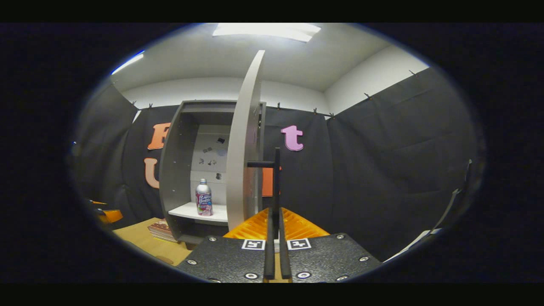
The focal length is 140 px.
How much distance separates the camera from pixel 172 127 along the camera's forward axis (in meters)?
0.494

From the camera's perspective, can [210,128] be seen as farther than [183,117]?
Yes

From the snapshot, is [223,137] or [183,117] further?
[223,137]

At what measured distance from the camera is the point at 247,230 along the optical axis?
0.084 metres

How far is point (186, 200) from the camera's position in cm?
66.0

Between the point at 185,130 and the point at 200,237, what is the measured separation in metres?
0.669

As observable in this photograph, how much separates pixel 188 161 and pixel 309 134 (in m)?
0.998

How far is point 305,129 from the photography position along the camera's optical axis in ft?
3.831

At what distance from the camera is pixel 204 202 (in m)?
0.503

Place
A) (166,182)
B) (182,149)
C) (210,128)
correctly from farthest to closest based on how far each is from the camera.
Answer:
(210,128), (182,149), (166,182)

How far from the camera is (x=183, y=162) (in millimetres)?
665

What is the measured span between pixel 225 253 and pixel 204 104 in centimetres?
78.2

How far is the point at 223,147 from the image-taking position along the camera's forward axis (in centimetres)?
87.7

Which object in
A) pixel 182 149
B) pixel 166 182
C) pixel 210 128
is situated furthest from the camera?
pixel 210 128

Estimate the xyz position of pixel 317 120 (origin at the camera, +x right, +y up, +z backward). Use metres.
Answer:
(0.432, 0.386, -1.214)

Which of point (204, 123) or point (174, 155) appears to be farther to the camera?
point (204, 123)

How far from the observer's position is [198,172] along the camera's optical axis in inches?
31.69

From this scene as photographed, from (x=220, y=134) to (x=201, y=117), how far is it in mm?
214

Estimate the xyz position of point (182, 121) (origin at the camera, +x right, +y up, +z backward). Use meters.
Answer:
(-0.488, 0.216, -0.598)

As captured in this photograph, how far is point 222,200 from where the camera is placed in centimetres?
81.0

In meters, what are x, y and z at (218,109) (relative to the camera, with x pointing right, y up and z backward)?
(-0.291, 0.286, -0.649)

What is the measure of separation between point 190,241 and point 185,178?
1.389 ft

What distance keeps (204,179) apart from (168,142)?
258mm
